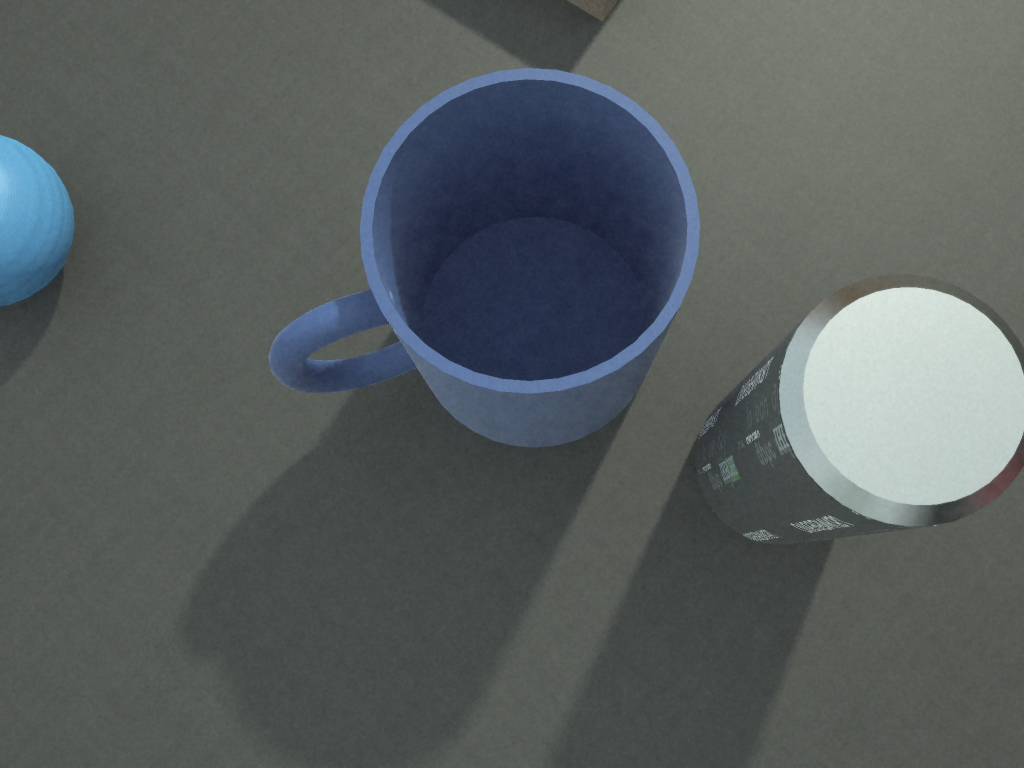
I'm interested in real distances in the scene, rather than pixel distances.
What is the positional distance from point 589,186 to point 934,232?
0.127 metres

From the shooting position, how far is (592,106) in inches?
10.43

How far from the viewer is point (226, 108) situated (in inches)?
14.68

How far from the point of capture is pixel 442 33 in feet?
1.231

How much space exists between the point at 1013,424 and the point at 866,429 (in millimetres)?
29

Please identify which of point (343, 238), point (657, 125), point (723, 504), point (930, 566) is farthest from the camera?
point (343, 238)

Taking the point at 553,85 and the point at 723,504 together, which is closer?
the point at 553,85

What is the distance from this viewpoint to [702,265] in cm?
35.7

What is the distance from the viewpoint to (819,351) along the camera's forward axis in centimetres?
21.4

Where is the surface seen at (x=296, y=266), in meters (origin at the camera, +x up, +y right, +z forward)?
(0.041, -0.075, 0.361)

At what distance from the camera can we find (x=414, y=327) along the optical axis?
1.078 feet

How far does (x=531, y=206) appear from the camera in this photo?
13.67 inches

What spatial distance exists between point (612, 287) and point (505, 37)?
101 mm

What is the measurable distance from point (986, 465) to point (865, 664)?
0.471 feet

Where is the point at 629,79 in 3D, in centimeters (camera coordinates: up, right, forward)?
(10.8, 4.2, 37.0)

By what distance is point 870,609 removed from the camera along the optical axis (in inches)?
13.15

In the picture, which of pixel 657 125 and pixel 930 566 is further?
pixel 930 566
